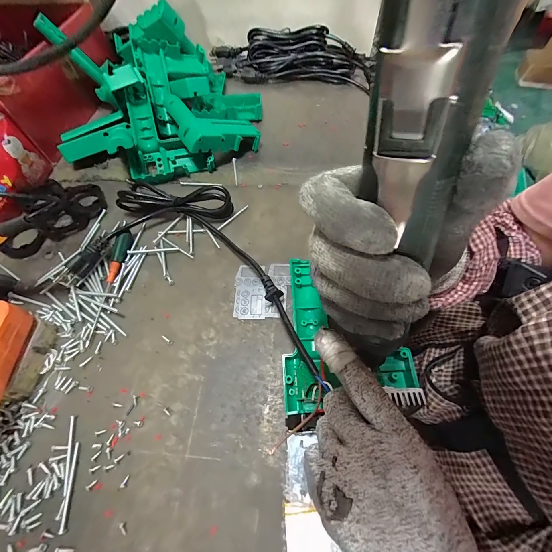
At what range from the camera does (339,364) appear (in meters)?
0.18

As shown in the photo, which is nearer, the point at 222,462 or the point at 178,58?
the point at 222,462

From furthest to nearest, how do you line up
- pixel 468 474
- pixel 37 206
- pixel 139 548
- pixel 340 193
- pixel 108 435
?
pixel 37 206, pixel 468 474, pixel 108 435, pixel 139 548, pixel 340 193

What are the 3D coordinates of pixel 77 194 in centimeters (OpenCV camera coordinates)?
(-27.9, -11.4, 39.1)

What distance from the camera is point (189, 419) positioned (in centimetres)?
25.8

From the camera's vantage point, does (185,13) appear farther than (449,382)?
Yes

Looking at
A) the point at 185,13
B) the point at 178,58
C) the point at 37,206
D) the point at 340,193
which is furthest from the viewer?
the point at 185,13

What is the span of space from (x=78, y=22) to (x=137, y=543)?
78.0cm

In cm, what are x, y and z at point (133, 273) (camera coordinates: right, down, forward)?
(-17.3, -0.3, 33.8)

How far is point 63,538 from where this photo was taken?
0.22m

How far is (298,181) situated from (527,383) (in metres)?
0.33

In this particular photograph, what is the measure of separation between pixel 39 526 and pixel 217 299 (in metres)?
0.23

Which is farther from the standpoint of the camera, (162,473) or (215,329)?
(215,329)

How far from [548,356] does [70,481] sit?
37.6 cm

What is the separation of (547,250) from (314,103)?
0.42 metres

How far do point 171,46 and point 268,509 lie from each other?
642mm

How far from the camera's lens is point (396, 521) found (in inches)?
5.86

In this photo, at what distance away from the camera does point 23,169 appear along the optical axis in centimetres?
39.5

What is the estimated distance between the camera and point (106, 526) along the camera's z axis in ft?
0.72

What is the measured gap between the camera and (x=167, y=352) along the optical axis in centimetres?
28.9

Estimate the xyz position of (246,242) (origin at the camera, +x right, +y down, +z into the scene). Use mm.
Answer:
(-38, -43, 356)

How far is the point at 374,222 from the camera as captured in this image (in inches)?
4.44

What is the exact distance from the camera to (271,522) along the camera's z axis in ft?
0.72
